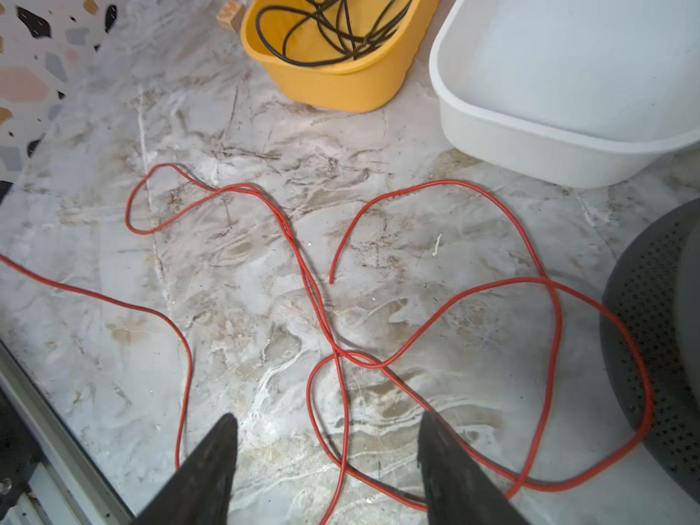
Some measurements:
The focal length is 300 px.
forward TCP travel left to the white tub seen at (575, 88) = 20.1 cm.
the white tub seen at (575, 88) horizontal side vs hand = Right.
required lateral move for the yellow tub seen at (353, 86) = Right.
the dark perforated spool seen at (648, 320) lateral offset from the jaws = 19.9 cm right.
